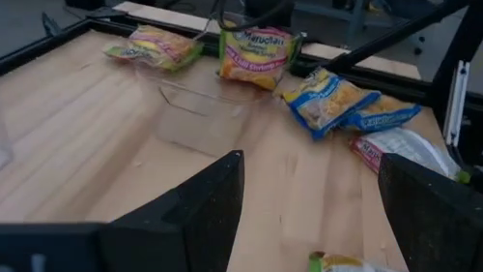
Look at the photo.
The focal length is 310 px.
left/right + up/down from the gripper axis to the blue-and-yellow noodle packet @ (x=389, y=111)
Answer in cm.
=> 15.3 to the right; 11.4 down
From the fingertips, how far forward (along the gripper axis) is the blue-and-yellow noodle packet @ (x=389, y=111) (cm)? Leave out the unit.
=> 38.0
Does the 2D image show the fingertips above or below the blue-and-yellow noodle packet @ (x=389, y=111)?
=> below
